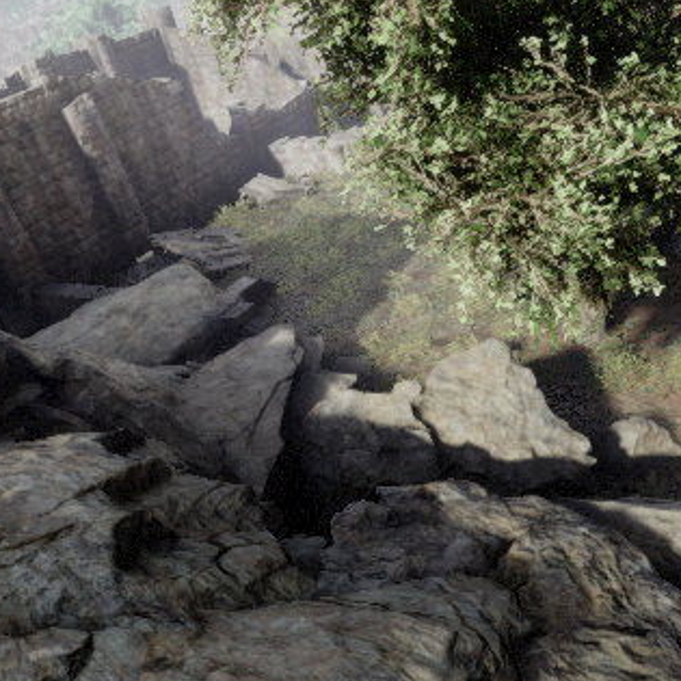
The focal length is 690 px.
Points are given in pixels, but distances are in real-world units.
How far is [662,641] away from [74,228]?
2746cm

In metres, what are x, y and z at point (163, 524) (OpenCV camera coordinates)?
(-1.67, 1.77, 6.61)

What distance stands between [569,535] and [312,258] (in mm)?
19522

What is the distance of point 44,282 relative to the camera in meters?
27.3

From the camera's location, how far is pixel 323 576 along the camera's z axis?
6119mm

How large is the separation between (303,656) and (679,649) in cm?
307

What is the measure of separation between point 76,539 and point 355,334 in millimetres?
13813

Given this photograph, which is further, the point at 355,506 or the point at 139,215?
the point at 139,215

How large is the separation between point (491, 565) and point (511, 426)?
480 cm

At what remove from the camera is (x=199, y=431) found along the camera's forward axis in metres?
13.3

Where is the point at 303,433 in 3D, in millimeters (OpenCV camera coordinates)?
(-661, 1808, 13124)

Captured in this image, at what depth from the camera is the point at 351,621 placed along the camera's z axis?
4.58m

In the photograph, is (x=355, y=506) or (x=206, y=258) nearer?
(x=355, y=506)

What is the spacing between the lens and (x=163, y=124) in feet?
103

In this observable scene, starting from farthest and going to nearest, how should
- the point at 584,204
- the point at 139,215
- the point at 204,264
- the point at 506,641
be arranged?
the point at 139,215 → the point at 204,264 → the point at 584,204 → the point at 506,641

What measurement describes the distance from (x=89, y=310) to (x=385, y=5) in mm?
18083

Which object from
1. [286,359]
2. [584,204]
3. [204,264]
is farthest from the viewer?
[204,264]

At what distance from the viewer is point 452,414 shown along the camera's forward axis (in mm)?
11406

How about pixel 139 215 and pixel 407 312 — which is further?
pixel 139 215

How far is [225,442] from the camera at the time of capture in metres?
12.7

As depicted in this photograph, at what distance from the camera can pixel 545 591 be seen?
5.66m

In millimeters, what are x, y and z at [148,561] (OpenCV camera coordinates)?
(-1571, 1838, 5713)

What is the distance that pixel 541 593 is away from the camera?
566 cm
